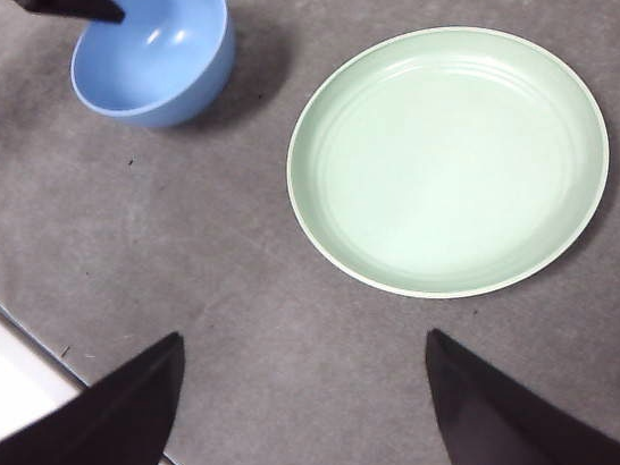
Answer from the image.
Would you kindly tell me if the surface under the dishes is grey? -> Yes, the surface is grey.
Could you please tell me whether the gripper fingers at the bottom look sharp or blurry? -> The gripper fingers at the bottom look blurry.
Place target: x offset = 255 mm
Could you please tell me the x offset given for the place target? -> 255 mm
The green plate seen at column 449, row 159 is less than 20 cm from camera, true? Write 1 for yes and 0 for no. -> 0
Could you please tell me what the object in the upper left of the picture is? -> A blue bowl
